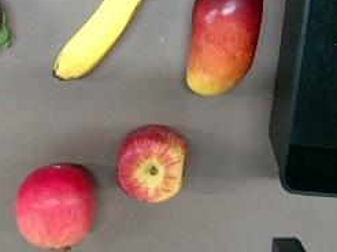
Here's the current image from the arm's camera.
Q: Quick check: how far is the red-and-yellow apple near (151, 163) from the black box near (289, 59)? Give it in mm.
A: The real-world distance between the red-and-yellow apple near (151, 163) and the black box near (289, 59) is approximately 155 mm.
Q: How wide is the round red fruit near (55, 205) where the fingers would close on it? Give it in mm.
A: The round red fruit near (55, 205) has a width of 75 mm.
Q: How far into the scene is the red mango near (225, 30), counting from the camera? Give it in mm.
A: The camera depth at the red mango near (225, 30) is 464 mm.
